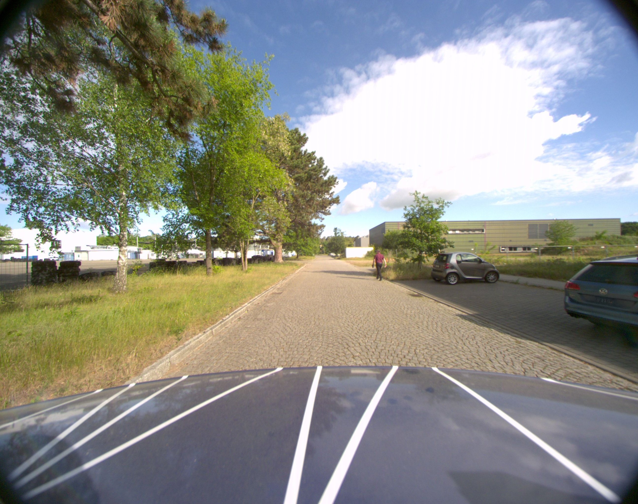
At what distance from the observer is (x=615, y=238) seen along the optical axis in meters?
48.2

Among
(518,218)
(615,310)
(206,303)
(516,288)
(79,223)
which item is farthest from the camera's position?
(518,218)

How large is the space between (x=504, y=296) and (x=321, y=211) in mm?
22944

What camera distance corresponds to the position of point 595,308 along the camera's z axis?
401 cm

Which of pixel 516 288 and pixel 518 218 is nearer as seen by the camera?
pixel 516 288

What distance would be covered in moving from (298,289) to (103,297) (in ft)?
22.4

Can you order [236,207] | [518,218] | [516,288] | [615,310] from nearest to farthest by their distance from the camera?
[615,310], [516,288], [236,207], [518,218]

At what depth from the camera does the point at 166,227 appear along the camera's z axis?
13573 millimetres

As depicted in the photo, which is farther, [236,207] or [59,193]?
[236,207]

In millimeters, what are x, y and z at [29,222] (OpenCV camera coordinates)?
(-8986, -978, 6930)

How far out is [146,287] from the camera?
365 inches

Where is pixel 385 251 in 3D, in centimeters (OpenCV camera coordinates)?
(1467, -63, 5017)

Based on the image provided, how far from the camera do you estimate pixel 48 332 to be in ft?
11.7

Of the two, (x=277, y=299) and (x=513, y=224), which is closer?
(x=277, y=299)

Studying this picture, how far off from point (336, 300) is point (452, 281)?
6.27m

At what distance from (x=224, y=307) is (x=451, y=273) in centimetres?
992

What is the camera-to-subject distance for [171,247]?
45.2 feet

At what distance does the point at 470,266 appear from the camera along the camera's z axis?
34.6ft

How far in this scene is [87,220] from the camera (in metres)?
7.70

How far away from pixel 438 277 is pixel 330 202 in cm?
1771

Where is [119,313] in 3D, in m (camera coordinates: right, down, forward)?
(-4.30, 1.26, 4.79)

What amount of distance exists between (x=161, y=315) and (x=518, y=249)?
85625 mm

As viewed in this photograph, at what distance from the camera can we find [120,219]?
24.7 feet
